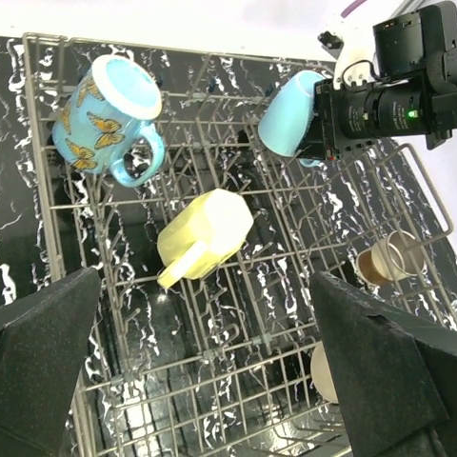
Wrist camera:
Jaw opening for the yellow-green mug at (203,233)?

7.3 cm.

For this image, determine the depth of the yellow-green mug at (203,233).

40.1 cm.

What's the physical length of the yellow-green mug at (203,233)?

12.8 cm.

